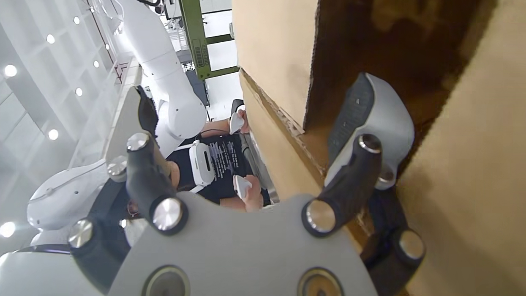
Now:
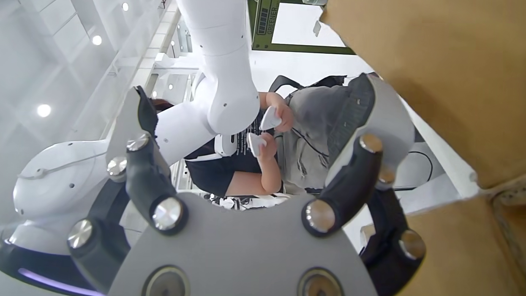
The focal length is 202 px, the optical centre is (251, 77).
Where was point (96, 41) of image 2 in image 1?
[52, 135]
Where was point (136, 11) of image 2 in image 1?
[92, 94]
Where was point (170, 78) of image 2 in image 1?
hidden
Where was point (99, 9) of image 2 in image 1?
[50, 101]
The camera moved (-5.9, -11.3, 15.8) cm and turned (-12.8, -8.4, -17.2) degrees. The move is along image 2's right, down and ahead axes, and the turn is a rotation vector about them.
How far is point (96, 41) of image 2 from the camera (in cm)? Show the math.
Same point in image 1: (52, 135)
Lens distortion: too large to triangulate
Depth by eye ~ 445.8 cm
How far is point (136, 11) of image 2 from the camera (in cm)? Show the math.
Same point in image 1: (92, 94)
Lens distortion: small
With the camera's turn undone = (92, 94) rotated by (12.8, 8.4, 17.2) degrees = (140, 9)
Disparity in x = 140 - 136 = 4 px, too small to triangulate
Depth by eye ~ 576.7 cm
